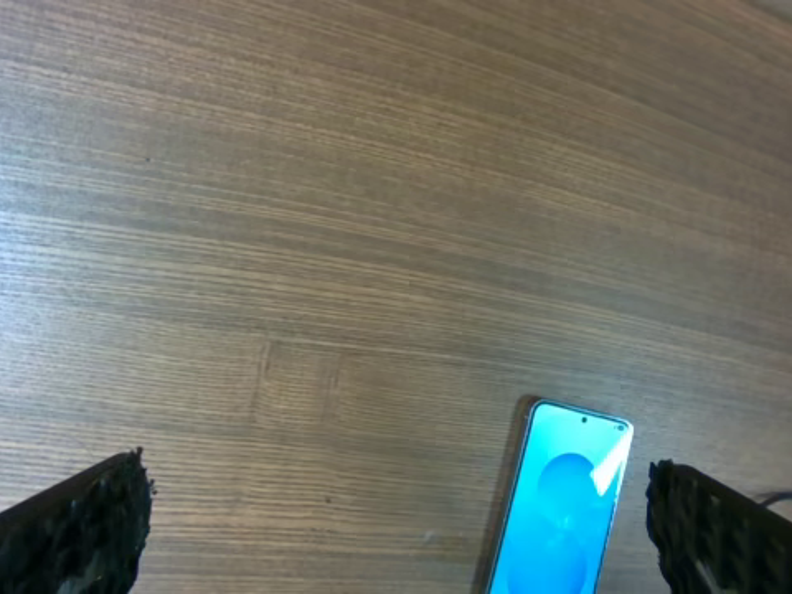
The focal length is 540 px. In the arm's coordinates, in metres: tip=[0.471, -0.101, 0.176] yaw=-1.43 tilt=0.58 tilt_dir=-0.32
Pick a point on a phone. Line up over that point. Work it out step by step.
Phone: at (558, 520)
Spot straight below the gripper: (303, 383)
Offset right in the image ≈ 0.148 m
Offset up in the image ≈ -0.082 m
Image right, in the arm's axes = (cos(yaw), sin(yaw)) = (cos(-1.43), sin(-1.43)) = (0.140, -0.990)
Image up, in the arm's axes = (-sin(yaw), cos(yaw)) = (0.990, 0.140)
Move = offset right × image right + offset up × image up = 0.148 × (0.140, -0.990) + (-0.082) × (0.990, 0.140) = (-0.060, -0.158) m
New position = tip + move = (0.471, -0.101) + (-0.060, -0.158) = (0.411, -0.259) m
Distance to move = √((-0.060)² + (-0.158)²) = 0.169 m
Lined up before moving (within 0.02 m)? 0.169 ≥ 0.02, so no
